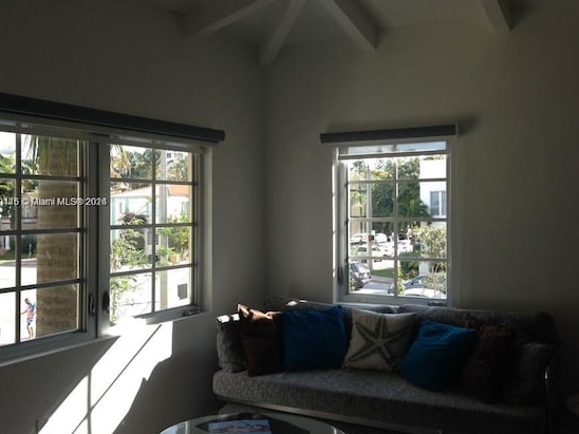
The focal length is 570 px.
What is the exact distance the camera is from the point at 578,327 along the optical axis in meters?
3.39

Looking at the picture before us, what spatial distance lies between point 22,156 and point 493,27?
2.85m

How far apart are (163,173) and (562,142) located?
8.22ft

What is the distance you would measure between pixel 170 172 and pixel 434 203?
5.93ft

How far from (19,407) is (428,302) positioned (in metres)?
2.54

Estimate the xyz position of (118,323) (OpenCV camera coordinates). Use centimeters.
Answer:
(-99, 62, 338)

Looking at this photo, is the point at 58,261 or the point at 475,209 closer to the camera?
the point at 58,261

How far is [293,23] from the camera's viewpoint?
3833 mm

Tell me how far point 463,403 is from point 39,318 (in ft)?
7.27

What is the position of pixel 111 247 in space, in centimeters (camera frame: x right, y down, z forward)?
(-102, 18, 333)

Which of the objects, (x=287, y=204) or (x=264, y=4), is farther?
(x=287, y=204)

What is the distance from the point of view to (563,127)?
11.3 ft

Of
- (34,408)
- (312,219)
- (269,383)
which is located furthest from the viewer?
(312,219)

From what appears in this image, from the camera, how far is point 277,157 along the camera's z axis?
4433mm

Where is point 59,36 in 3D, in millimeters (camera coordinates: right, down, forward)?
(-1178, -928, 2950)

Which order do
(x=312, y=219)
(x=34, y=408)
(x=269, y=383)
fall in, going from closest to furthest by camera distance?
(x=34, y=408) < (x=269, y=383) < (x=312, y=219)

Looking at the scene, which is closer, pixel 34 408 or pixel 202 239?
pixel 34 408

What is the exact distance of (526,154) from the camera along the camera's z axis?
355cm

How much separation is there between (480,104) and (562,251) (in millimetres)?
1068

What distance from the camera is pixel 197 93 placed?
3.84 meters

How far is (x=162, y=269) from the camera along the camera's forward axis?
12.0 feet

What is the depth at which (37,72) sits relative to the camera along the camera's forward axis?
112 inches

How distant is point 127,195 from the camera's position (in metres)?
3.44
